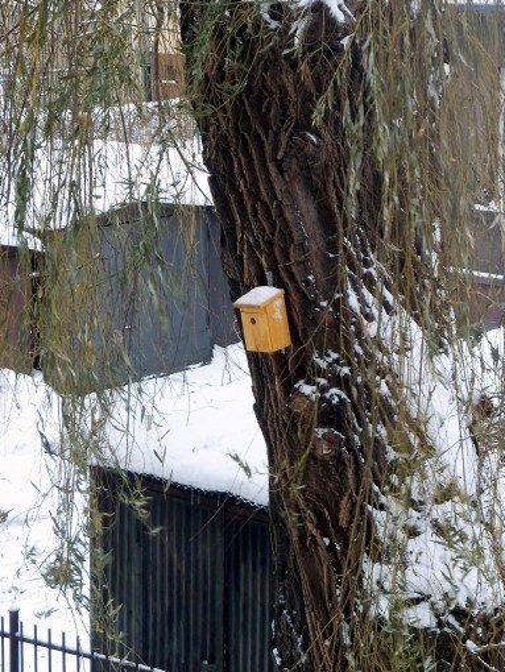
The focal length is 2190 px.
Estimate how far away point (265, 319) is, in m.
5.680
